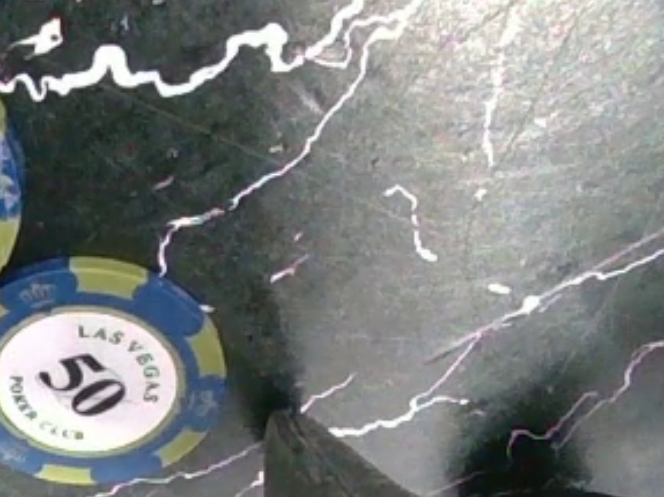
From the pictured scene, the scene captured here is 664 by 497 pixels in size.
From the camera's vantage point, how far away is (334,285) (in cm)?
13.8

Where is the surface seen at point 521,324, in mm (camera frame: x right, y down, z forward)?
(25, 11, 147)

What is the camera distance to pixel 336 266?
0.137 meters

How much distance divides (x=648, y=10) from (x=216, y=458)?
0.276 feet

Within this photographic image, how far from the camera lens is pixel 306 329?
0.142m

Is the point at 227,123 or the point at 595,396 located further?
the point at 595,396

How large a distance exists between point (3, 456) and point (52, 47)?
0.209 ft

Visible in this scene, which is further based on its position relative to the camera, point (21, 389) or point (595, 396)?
point (595, 396)

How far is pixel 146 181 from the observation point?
0.410 feet

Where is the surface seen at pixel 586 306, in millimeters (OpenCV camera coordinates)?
(34, 8, 147)

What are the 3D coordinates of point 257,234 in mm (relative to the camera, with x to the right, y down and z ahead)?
(-10, -2, 132)

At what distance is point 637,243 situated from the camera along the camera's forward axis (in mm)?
143

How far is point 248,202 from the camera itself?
12.9 centimetres

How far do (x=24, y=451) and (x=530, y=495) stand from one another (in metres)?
0.077

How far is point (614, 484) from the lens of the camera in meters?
0.169

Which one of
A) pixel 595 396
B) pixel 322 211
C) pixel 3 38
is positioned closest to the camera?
pixel 3 38

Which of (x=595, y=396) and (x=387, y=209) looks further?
(x=595, y=396)

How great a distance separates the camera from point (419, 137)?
0.128 m

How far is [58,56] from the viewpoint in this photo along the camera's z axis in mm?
114

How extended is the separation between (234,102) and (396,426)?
0.059 meters

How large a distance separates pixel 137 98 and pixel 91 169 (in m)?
0.011

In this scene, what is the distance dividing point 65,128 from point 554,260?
67 millimetres

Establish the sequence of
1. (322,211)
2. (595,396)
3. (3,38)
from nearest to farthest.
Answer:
1. (3,38)
2. (322,211)
3. (595,396)
